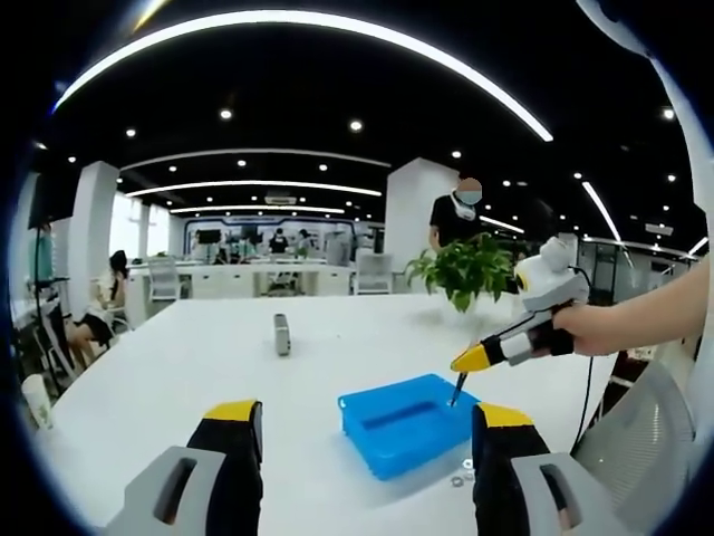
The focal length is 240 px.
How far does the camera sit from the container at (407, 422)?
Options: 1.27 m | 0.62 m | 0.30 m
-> 0.30 m
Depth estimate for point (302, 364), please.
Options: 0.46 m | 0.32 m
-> 0.46 m
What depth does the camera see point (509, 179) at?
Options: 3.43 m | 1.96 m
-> 3.43 m
